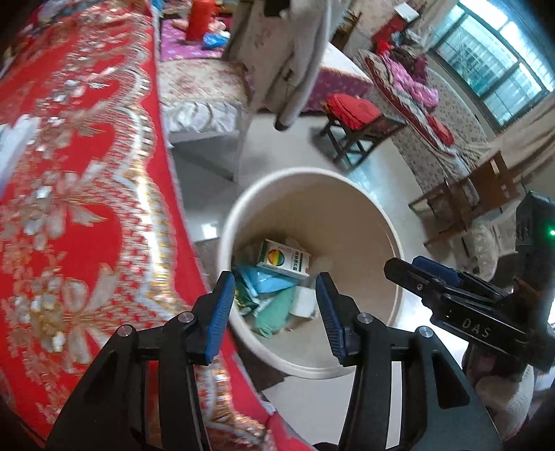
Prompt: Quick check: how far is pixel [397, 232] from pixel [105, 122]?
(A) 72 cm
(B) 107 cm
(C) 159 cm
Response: C

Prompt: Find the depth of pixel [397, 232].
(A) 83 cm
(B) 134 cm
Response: B

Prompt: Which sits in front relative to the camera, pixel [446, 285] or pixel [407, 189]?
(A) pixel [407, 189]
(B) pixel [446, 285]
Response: B

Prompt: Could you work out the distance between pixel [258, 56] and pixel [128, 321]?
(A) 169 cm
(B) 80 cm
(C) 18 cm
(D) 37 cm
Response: B

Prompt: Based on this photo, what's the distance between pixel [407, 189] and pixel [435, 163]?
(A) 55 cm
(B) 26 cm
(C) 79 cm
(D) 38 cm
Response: D

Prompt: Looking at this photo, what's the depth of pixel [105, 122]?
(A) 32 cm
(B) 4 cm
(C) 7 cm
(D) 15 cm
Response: D

